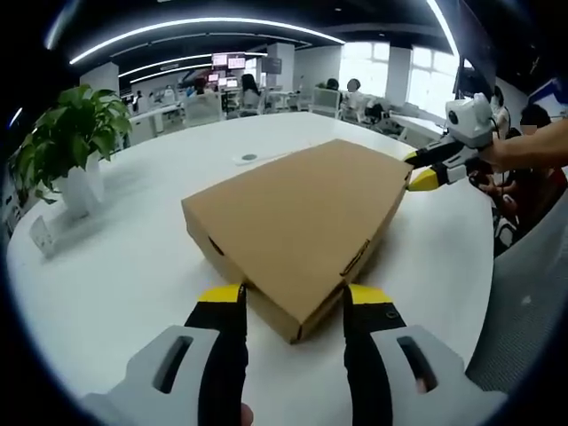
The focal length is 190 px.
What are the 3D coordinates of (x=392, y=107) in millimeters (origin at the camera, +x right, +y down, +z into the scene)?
(2684, -2617, 3967)

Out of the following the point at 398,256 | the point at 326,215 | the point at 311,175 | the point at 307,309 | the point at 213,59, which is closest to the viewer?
the point at 307,309

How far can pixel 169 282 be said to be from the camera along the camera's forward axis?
0.18 metres

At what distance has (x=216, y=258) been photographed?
0.465 ft

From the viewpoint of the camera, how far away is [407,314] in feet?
0.53

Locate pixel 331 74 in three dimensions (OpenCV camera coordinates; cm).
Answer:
(132.0, -435.9, 498.7)

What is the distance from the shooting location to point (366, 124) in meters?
4.09

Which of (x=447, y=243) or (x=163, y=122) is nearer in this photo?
(x=447, y=243)

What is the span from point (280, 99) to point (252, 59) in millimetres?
3316

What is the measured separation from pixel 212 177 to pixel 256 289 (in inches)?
13.38

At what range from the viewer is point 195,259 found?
0.712 feet

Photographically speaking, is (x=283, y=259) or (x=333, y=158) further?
(x=333, y=158)

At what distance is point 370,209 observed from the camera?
0.16 metres

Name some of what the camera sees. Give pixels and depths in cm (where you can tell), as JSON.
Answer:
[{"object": "potted green plant", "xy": [71, 142]}, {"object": "white round table", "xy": [115, 284]}, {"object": "small card", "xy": [43, 235]}, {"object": "closed brown cardboard shoe box", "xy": [302, 222], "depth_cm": 14.6}]

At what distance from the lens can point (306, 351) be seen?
0.14m

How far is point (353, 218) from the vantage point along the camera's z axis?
153 mm

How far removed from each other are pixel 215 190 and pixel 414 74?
5.62 m

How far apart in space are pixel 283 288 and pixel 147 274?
207mm
